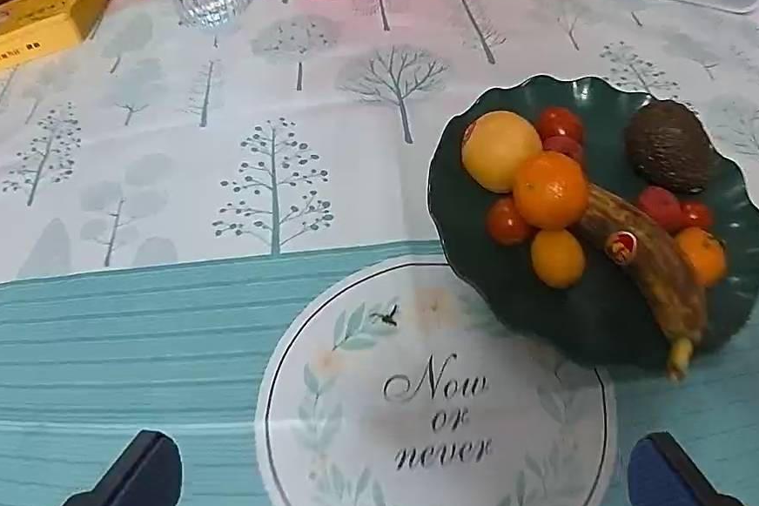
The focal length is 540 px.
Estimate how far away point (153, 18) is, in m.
0.507
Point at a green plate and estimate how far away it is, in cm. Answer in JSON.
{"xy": [597, 321], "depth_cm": 30.3}
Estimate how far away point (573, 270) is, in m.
0.305
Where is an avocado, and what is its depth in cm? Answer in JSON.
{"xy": [669, 149], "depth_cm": 32.4}
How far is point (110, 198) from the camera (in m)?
0.375
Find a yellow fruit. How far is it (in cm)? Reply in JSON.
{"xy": [500, 141], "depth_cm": 32.5}
